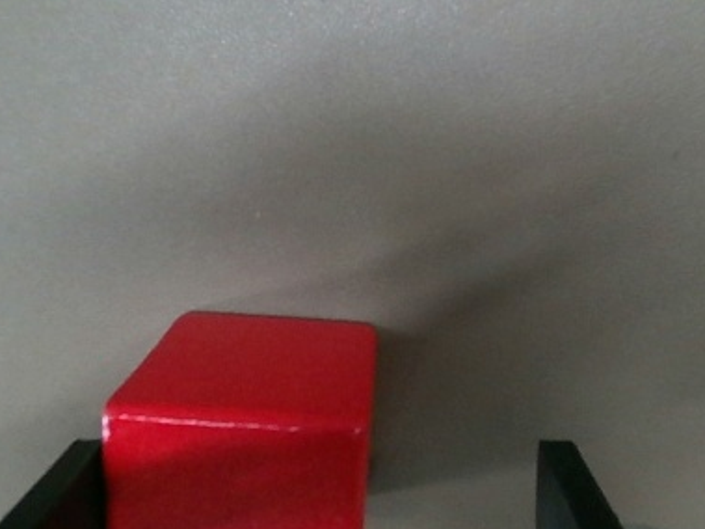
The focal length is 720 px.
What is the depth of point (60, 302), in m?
0.18
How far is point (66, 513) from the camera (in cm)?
12.7
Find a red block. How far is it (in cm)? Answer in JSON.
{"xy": [237, 436], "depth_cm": 12.9}
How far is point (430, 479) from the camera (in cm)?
18.4
